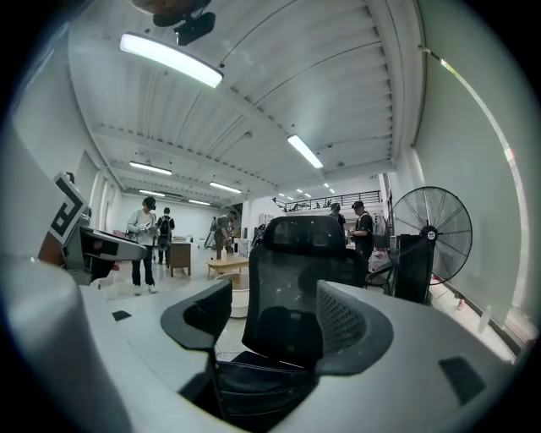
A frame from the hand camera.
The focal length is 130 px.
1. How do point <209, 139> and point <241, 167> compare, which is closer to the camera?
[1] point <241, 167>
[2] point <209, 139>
2
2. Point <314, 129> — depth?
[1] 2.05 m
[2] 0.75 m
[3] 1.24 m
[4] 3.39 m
1
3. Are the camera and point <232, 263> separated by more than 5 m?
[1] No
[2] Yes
1
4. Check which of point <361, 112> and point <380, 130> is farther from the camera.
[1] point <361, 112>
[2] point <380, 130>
2
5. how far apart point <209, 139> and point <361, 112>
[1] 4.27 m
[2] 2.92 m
2
